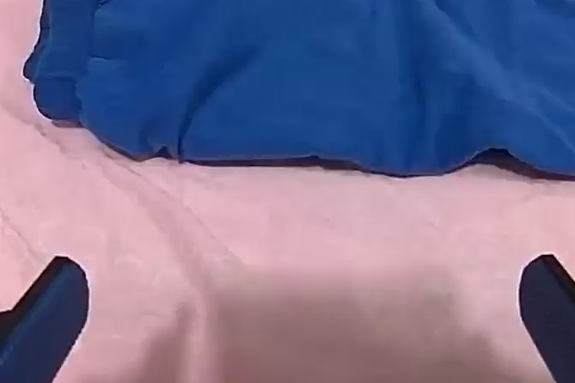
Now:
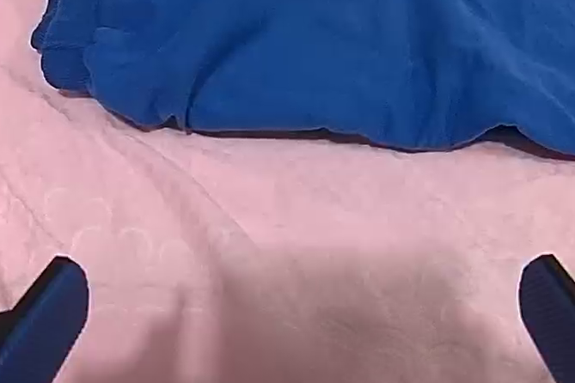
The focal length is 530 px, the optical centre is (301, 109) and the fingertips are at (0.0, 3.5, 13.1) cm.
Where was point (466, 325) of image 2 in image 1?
[460, 345]
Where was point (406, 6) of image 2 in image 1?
[396, 30]
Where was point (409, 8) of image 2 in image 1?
[399, 32]
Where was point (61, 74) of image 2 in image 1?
[54, 104]
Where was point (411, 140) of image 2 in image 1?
[402, 165]
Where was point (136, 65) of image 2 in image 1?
[128, 95]
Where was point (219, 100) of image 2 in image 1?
[212, 129]
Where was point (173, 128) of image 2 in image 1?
[165, 158]
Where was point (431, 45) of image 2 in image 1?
[421, 69]
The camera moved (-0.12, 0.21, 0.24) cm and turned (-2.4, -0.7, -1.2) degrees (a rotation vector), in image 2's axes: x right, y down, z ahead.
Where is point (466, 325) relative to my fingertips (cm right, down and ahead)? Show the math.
Same point in image 1: (460, 345)
Lens distortion: too large to triangulate
Depth ≈ 20.1 cm
Right of the camera ≈ 6.9 cm
Down from the camera ≈ 9.1 cm
From the fingertips = (right, down, depth) - fingertips = (6.9, 9.1, 20.1) - (0.0, 3.5, 13.1) = (6.9, 5.6, 7.0) cm
Between the fingers? no
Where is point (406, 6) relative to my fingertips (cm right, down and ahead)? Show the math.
Same point in image 1: (396, 30)
Lens distortion: small
Without the rotation = (396, 30) rotated by (2.4, 0.7, 1.2) degrees = (405, 9)
Disparity in y = 9 - 6 = 3 px, too small to triangulate
Depth ≈ 31.7 cm
Right of the camera ≈ 6.5 cm
Down from the camera ≈ -6.4 cm
From the fingertips = (right, down, depth) - fingertips = (6.5, -6.4, 31.7) - (0.0, 3.5, 13.1) = (6.5, -9.9, 18.6) cm
Between the fingers? no
